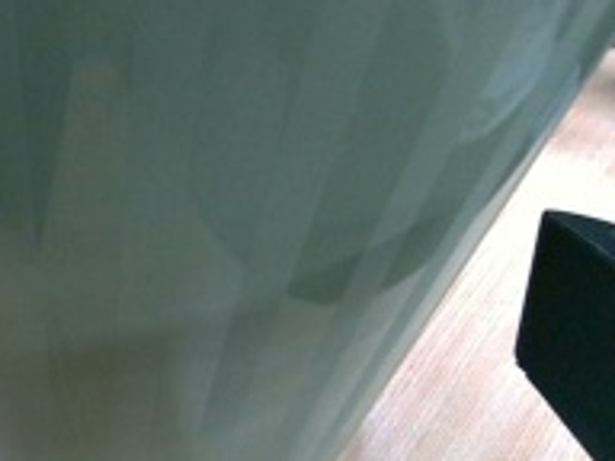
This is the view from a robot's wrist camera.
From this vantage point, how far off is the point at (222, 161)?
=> 9.9 centimeters
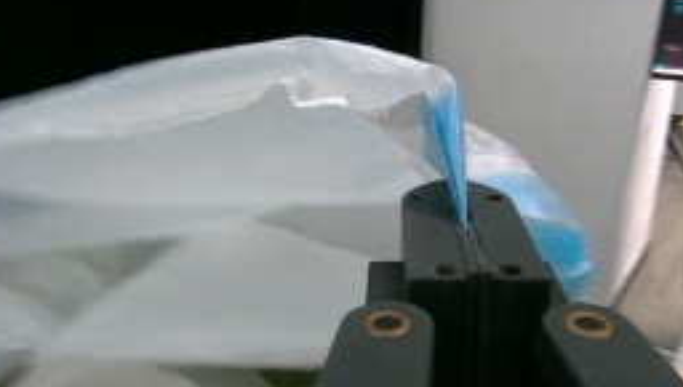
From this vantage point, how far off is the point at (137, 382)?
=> 13.7 centimeters
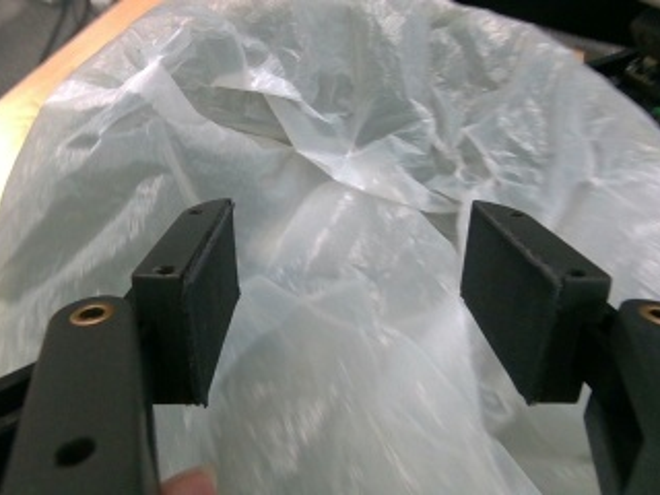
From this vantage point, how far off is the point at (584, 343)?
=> 7.6 centimeters
